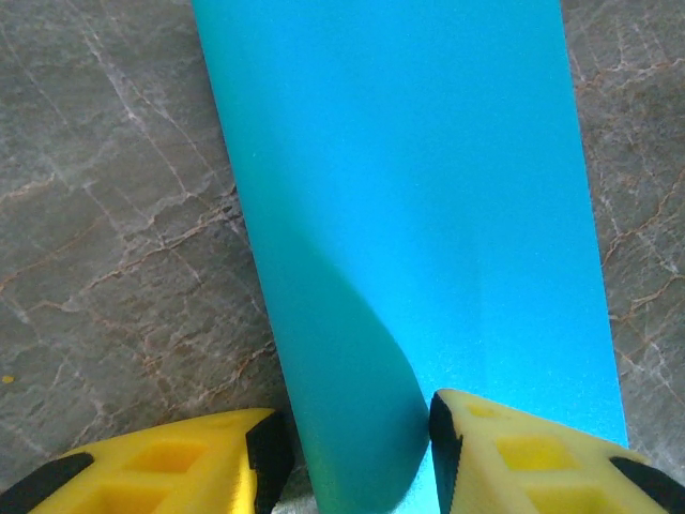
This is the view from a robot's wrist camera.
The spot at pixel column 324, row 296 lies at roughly 8.5 cm from the camera.
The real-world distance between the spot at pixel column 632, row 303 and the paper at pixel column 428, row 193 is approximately 7.1 cm.
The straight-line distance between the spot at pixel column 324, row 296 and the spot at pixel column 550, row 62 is 7.8 cm.
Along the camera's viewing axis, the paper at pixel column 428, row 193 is 9.2 cm out.
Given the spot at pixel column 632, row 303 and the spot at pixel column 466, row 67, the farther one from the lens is the spot at pixel column 632, row 303.
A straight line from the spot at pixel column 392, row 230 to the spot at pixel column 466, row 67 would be 4.1 cm long.
